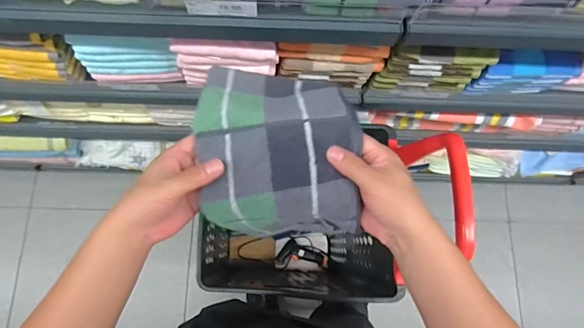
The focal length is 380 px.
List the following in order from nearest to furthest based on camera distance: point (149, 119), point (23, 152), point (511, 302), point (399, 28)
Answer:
point (399, 28) → point (149, 119) → point (23, 152) → point (511, 302)

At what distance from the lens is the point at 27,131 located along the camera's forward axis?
117.2 cm

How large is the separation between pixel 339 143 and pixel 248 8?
0.923 feet

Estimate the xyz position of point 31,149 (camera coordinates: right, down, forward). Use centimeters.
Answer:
(-90.6, -5.1, 128.8)

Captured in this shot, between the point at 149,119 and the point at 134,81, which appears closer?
the point at 134,81

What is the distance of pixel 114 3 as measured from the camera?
545 mm

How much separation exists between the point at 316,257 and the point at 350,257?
0.204m

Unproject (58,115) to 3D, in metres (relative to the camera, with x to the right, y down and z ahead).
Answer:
(-0.687, -0.143, 1.093)

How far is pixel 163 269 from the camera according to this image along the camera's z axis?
1464 mm

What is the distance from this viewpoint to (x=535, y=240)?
1584mm

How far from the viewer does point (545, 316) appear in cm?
156.9

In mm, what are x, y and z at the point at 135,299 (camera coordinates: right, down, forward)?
(-591, 506, 1417)

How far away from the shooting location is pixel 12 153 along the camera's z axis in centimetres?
134.6

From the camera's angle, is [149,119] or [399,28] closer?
[399,28]

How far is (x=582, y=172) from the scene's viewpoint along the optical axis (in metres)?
1.496

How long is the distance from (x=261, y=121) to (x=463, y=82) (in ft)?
1.879

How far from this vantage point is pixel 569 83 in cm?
84.0

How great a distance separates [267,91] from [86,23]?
36.8cm

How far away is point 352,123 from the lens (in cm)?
39.6

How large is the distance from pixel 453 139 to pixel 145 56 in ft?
1.914

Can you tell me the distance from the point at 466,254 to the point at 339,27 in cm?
41.7

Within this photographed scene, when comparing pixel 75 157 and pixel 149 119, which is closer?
pixel 149 119

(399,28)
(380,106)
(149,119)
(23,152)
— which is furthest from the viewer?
(23,152)
